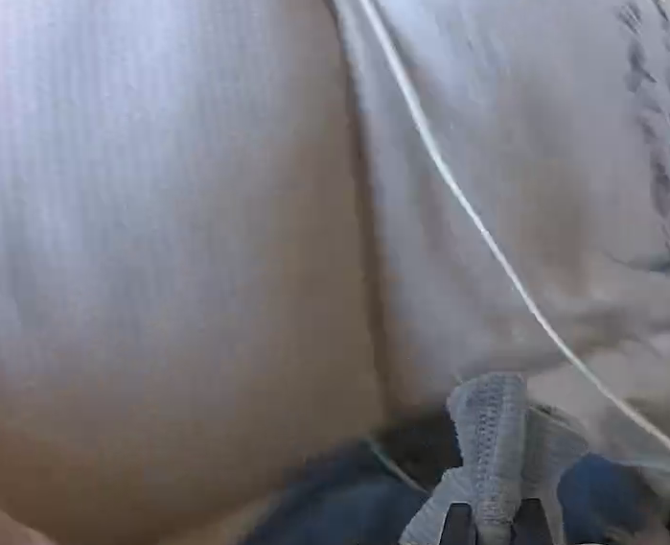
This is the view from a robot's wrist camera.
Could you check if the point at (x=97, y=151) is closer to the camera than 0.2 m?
no
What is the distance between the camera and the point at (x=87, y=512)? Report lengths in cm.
Roughly 40 cm from the viewpoint.
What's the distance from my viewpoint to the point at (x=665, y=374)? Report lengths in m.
That's 0.68 m.
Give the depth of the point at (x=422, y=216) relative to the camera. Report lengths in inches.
The camera is 24 in from the point at (x=422, y=216).
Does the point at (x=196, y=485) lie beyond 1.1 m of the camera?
no
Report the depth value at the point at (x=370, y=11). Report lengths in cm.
The point at (x=370, y=11) sits about 60 cm away.
